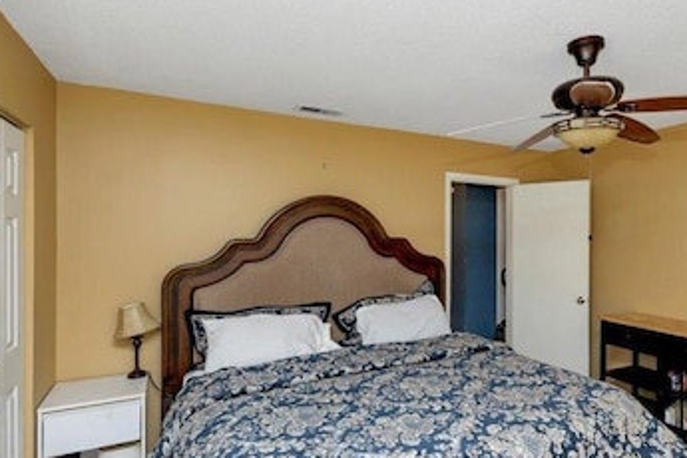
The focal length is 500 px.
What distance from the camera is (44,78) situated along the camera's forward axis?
303cm

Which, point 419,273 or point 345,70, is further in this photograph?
point 419,273

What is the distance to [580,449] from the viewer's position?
6.32 ft

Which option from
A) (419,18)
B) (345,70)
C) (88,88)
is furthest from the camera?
(88,88)

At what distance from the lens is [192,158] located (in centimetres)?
354

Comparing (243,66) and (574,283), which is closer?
(243,66)

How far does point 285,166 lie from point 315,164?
0.22m

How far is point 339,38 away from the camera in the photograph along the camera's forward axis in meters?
2.29

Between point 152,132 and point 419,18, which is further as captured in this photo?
point 152,132

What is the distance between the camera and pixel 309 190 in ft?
12.6

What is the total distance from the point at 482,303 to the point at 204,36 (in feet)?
13.9

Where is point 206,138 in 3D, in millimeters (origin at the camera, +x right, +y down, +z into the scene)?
(-846, -600, 3577)

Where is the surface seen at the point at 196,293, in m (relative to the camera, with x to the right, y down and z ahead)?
(-0.87, 0.41, 3.46)

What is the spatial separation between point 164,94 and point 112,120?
33 centimetres

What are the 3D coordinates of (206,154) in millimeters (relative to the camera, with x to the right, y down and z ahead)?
(-846, -495, 3580)

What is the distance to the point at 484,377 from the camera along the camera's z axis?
259 cm

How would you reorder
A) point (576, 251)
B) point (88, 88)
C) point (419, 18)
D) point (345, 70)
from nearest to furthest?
point (419, 18), point (345, 70), point (88, 88), point (576, 251)

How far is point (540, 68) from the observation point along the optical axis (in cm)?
245

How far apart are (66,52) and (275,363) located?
6.21 feet

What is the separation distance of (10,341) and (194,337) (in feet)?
3.13

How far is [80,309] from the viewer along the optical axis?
3340 millimetres

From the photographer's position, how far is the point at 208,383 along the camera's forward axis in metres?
2.85

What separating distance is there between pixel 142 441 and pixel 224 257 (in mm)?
1125
